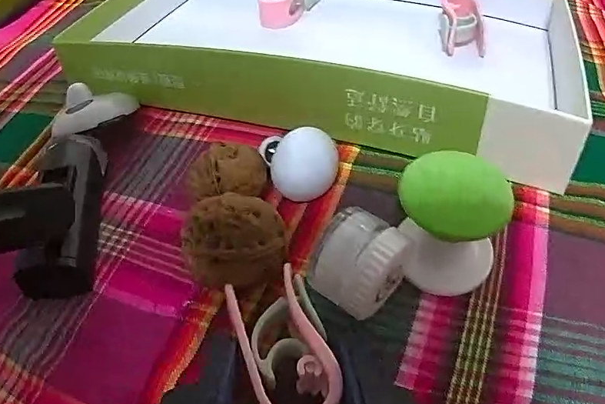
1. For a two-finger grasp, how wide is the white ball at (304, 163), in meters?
0.024
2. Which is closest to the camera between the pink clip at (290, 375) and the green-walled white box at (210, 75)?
pink clip
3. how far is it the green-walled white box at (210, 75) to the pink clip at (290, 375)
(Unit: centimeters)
12.3
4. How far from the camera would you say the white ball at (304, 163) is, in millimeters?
153
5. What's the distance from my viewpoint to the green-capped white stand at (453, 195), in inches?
4.9
